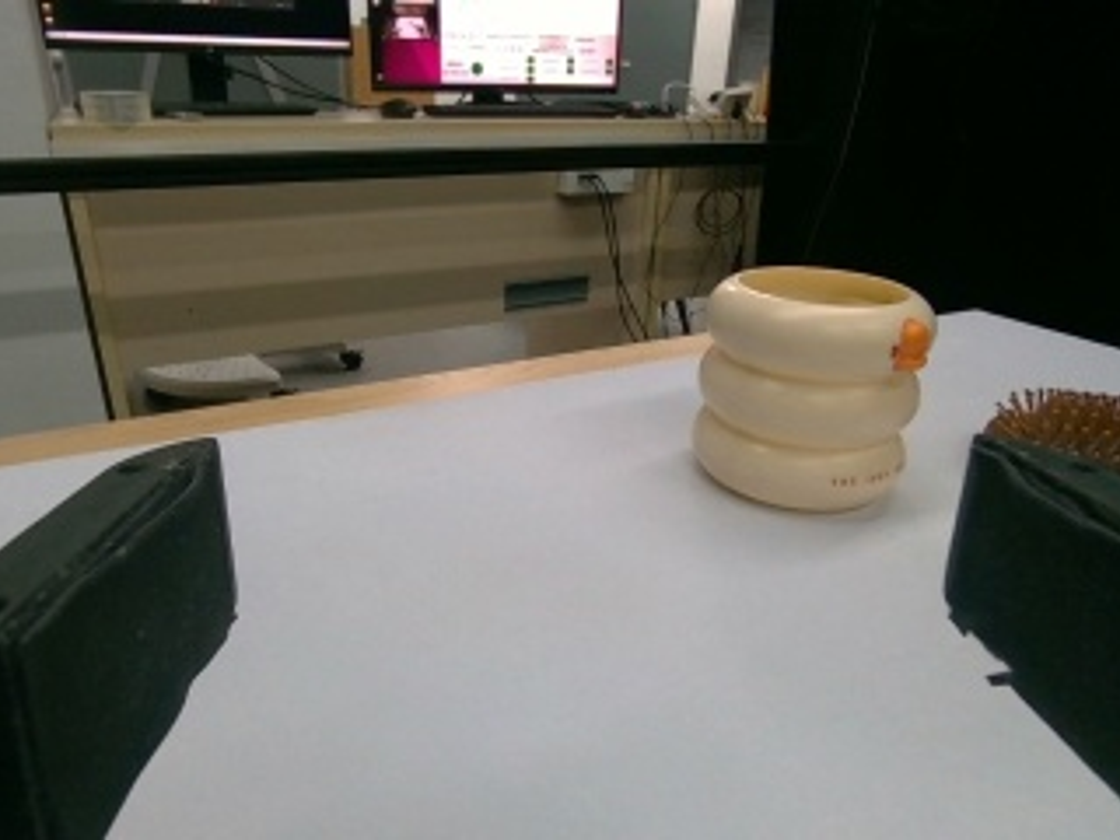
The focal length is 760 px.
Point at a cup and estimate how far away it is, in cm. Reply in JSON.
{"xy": [813, 383], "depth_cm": 33.3}
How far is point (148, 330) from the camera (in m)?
1.395
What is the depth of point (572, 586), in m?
0.306
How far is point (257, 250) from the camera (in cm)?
141.7
